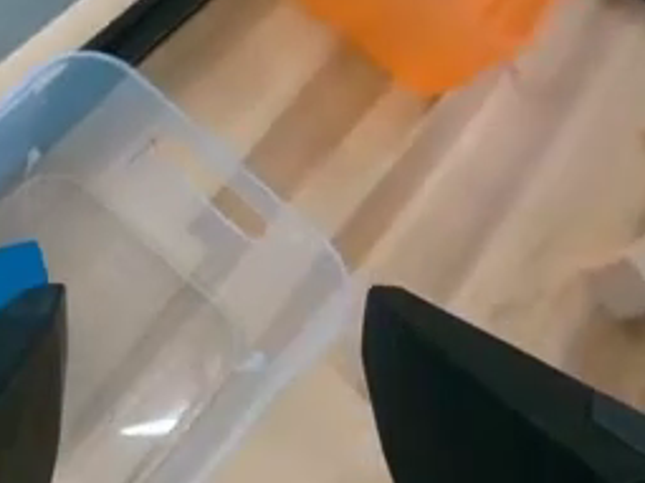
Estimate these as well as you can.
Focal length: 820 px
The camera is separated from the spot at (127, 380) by 327 millimetres.
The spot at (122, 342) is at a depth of 331 millimetres.
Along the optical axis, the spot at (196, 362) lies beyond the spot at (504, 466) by 262 millimetres.
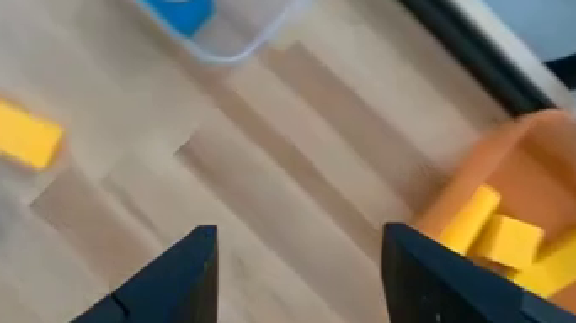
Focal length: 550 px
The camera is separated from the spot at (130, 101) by 362 millimetres.
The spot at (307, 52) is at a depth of 381 millimetres.
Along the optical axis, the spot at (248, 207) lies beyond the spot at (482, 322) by 303 millimetres.
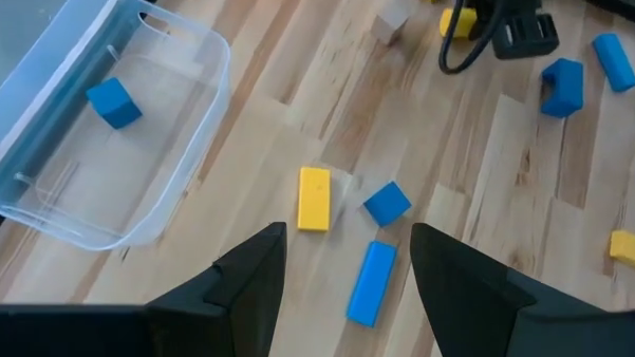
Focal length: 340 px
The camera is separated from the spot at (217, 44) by 377 millimetres.
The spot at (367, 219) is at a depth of 348 millimetres.
